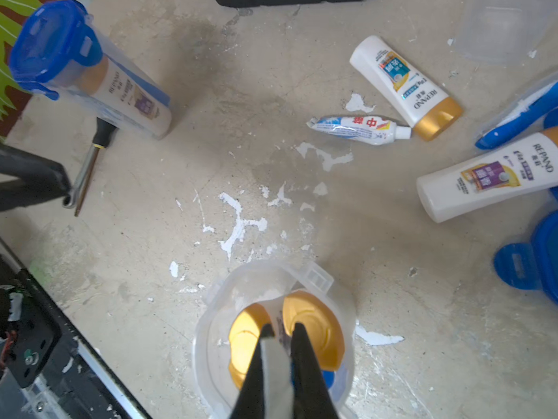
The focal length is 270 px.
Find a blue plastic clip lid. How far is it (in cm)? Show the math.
Location: (57, 39)
Edge pixels: (16, 81), (89, 17)
Size in the image = √((89 − 16)² + (81 − 17)²) = 97 px
Real size ≈ 8.6 cm
Distance = focal length × real size / size in the image = 270 × 8.6 / 97 = 23.9 cm
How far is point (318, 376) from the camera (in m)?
0.070
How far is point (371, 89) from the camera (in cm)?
29.3
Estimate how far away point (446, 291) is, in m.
0.228
